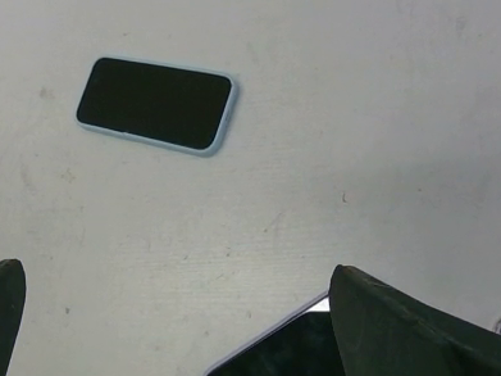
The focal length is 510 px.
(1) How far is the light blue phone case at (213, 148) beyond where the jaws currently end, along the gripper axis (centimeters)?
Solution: Approx. 23.7 cm.
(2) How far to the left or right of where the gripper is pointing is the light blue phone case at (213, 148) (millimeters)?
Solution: 25 mm right.
